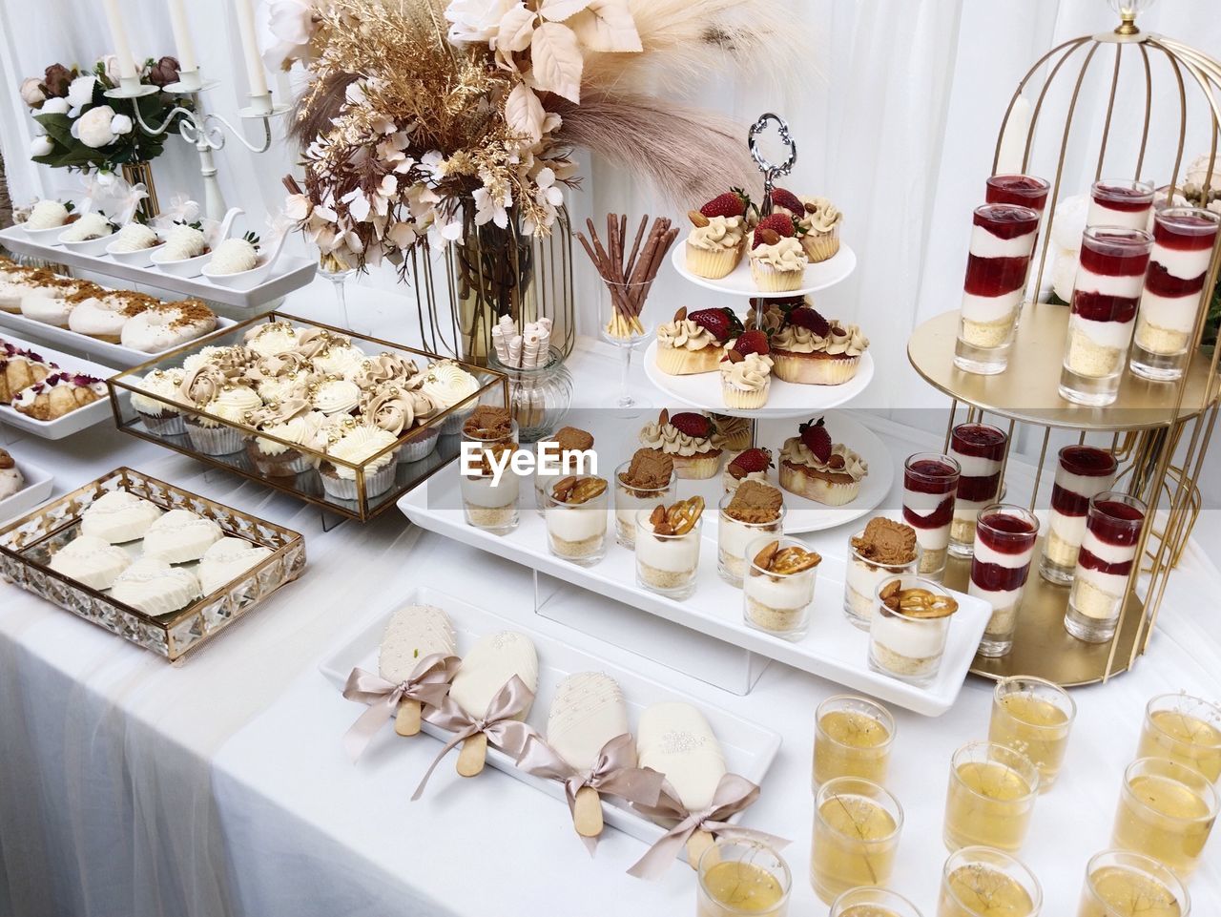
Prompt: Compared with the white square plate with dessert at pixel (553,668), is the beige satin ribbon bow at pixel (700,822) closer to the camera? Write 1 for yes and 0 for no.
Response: 1

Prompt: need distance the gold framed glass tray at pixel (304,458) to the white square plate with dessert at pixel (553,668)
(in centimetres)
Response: Approx. 28.1 centimeters.

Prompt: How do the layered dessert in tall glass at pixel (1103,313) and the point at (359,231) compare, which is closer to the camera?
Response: The layered dessert in tall glass at pixel (1103,313).

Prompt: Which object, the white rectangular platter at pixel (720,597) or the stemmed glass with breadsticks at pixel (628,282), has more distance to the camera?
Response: The stemmed glass with breadsticks.

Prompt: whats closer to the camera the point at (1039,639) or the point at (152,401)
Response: The point at (1039,639).

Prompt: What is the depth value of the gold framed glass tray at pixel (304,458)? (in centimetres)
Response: Approx. 123.4 centimeters.

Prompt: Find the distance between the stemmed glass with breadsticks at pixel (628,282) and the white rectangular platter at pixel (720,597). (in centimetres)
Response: Approx. 30.0 centimeters.

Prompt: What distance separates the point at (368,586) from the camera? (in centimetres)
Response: Approx. 119.5 centimeters.

